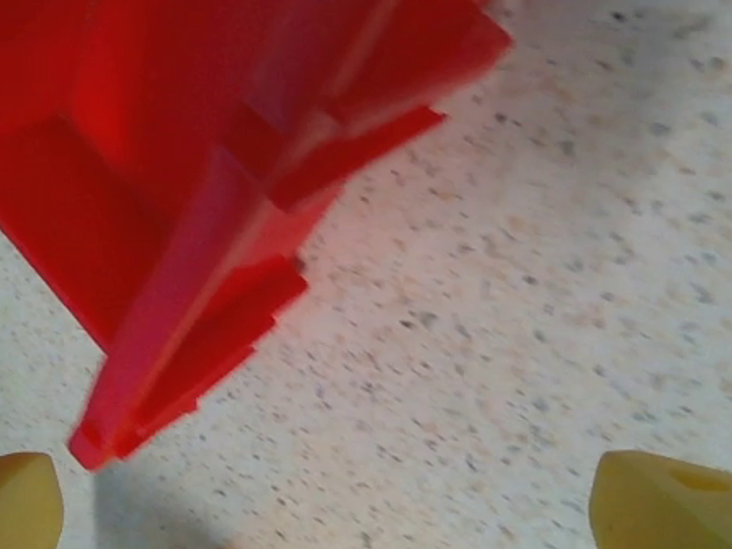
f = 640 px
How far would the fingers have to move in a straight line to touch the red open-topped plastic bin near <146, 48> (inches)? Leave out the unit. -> 5.6
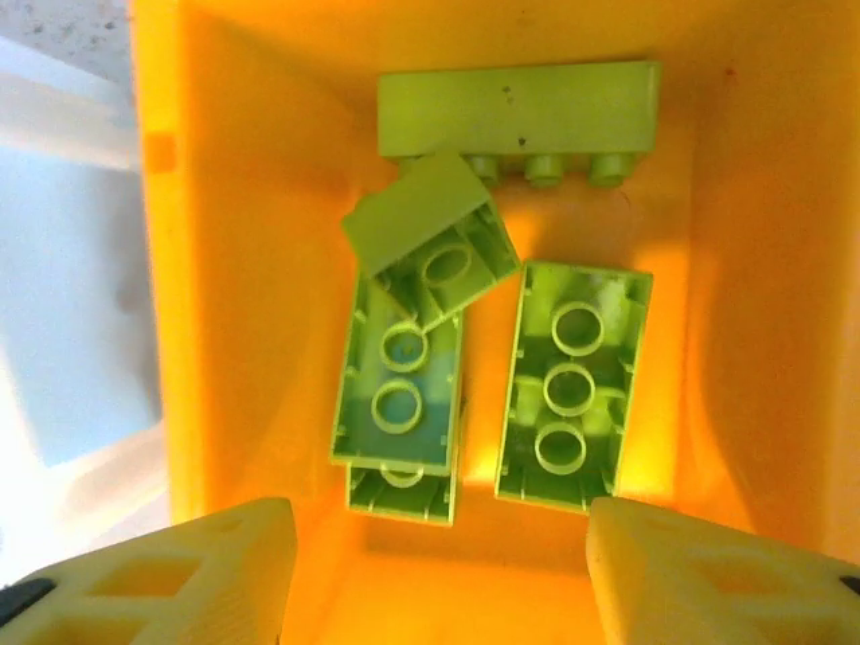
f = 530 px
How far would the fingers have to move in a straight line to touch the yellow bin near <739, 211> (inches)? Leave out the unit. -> 3.4
